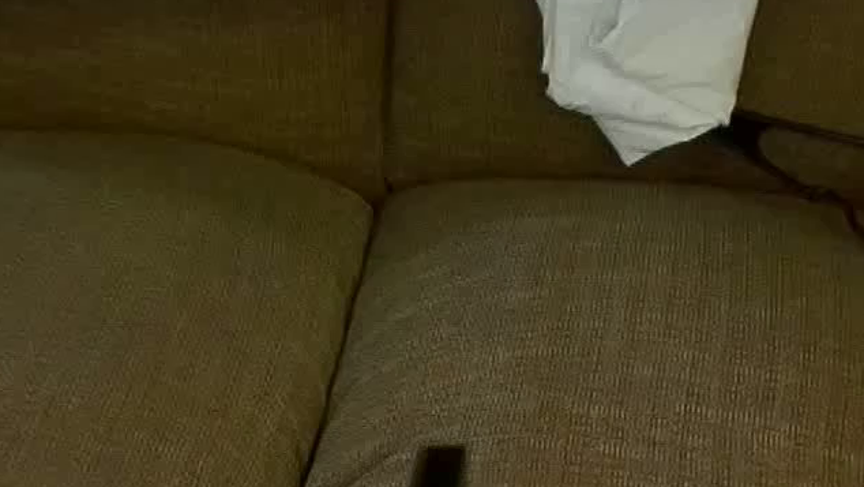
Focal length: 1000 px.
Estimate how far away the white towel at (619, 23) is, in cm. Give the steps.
Real size ≈ 15.6 cm
Endpoints: (543, 23), (751, 23)
Apparent size = 751 - 543 = 208 px
Depth = focal length * real size / apparent size = 1000 * 15.6 / 208 = 75.0 cm
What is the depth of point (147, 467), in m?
0.654
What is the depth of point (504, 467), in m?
0.637
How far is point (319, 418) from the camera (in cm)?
74.2
